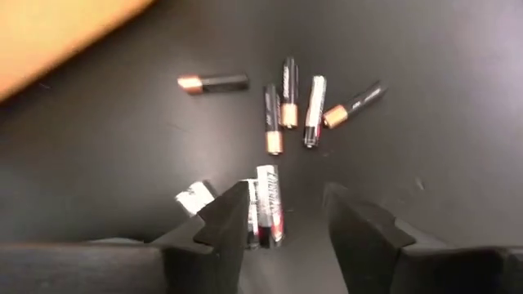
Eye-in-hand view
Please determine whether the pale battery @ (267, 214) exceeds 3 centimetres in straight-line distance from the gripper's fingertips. Yes
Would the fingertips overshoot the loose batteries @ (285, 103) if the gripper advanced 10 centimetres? Yes
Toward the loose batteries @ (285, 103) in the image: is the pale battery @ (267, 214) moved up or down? Up
